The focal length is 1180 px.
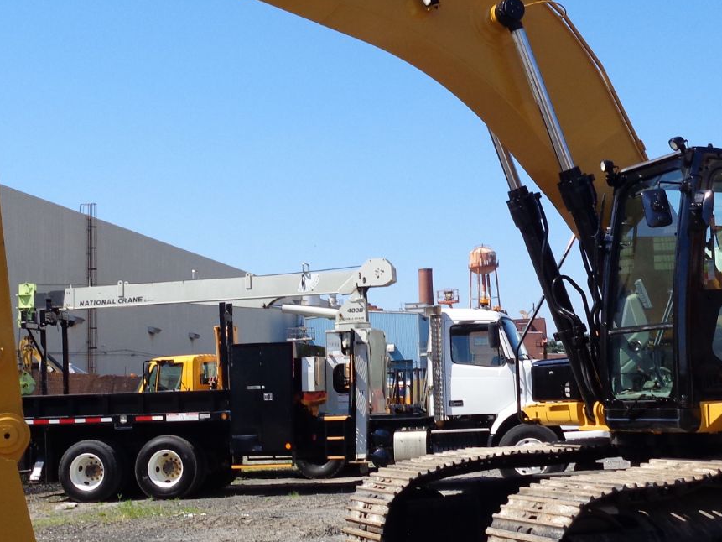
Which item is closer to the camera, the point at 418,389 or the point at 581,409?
the point at 581,409

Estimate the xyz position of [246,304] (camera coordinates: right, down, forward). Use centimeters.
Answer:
(-185, 55, 1948)

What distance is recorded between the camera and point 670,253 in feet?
24.9

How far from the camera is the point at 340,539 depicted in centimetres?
1154

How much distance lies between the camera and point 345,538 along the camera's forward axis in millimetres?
11430

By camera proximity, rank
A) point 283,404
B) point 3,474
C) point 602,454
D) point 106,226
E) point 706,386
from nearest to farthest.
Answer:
point 3,474, point 706,386, point 602,454, point 283,404, point 106,226

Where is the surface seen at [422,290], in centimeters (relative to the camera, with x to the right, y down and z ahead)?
(297, 94, 5663)

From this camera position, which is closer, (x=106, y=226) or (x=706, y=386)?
(x=706, y=386)

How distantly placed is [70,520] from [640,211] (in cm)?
889

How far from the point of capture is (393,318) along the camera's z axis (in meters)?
41.6

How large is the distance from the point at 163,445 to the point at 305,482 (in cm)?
245

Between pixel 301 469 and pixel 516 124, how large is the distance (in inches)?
415

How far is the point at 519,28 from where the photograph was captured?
7938mm

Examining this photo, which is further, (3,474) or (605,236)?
(605,236)

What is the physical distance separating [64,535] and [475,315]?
757 centimetres

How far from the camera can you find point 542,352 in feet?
64.7

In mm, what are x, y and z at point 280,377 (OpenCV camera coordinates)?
(-1146, 1529, 17279)

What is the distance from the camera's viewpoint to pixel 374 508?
8.55 meters

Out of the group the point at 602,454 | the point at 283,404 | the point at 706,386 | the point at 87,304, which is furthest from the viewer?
the point at 87,304

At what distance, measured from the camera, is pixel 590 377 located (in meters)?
8.15

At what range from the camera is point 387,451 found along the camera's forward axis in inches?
677

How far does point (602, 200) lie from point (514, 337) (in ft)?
33.3

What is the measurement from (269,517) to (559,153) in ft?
23.7
